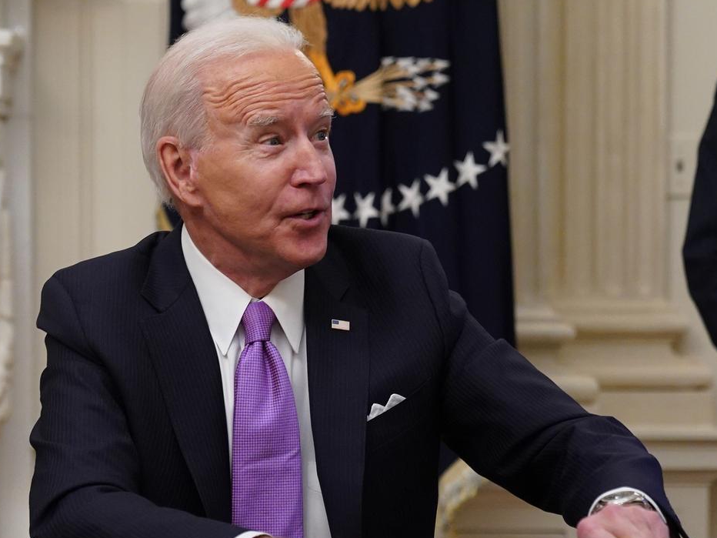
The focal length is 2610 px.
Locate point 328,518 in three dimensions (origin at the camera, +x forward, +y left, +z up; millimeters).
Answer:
(3563, 41, -340)

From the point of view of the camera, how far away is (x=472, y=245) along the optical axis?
7142 millimetres

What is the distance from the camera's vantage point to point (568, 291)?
817 cm

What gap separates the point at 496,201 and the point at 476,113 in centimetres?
25

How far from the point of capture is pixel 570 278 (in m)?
8.17

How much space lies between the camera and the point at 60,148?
7309 millimetres

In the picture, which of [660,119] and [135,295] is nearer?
[135,295]

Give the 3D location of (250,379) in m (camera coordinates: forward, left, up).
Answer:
(3.55, 0.15, -0.15)

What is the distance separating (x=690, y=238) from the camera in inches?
242

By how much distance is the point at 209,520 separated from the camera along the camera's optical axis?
3.12m

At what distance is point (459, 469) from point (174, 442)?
360 cm

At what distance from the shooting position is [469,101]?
23.2ft

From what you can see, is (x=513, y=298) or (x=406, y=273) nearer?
(x=406, y=273)

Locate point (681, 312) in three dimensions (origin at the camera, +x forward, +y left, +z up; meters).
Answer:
(8.12, -1.01, -0.14)

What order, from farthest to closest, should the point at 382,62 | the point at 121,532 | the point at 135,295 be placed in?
1. the point at 382,62
2. the point at 135,295
3. the point at 121,532

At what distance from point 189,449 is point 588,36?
4.73 m

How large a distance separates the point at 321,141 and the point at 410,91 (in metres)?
3.31

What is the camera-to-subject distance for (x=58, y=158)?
24.0 ft

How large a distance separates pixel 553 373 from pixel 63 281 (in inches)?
163

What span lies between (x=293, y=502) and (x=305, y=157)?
0.47 m

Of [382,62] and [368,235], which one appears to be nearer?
[368,235]

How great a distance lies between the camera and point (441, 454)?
23.2 feet

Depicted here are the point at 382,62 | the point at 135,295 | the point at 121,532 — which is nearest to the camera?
the point at 121,532
